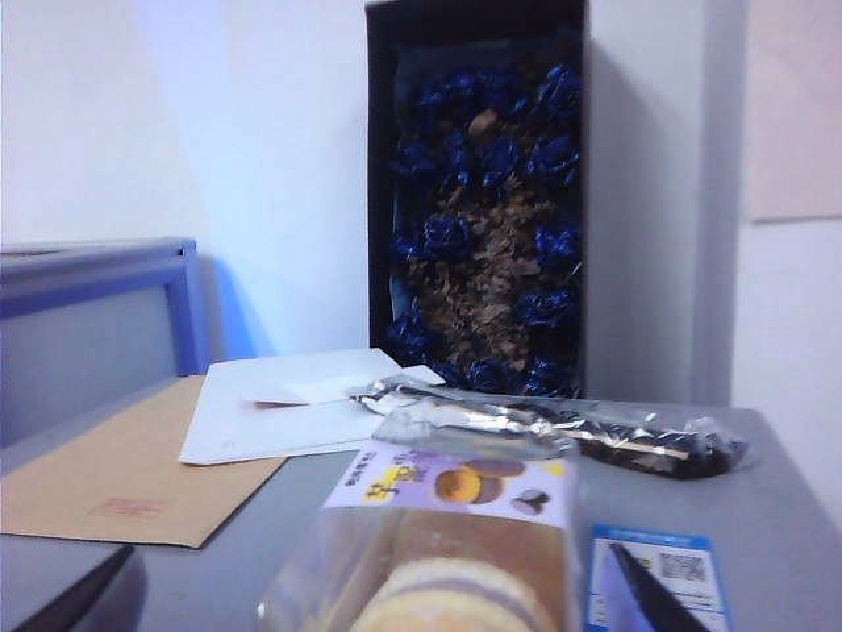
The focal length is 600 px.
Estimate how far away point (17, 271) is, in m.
0.529
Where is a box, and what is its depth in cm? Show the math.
Pixel: (428, 45)
Edge pixels: (369, 198), (583, 198)
Apparent span = 583 - 369 = 214 px
True span ≈ 20.8 cm
Depth = focal length × true span / apparent span = 600 × 20.8 / 214 = 58.3 cm
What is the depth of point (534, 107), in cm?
58.4
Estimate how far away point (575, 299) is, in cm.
55.1
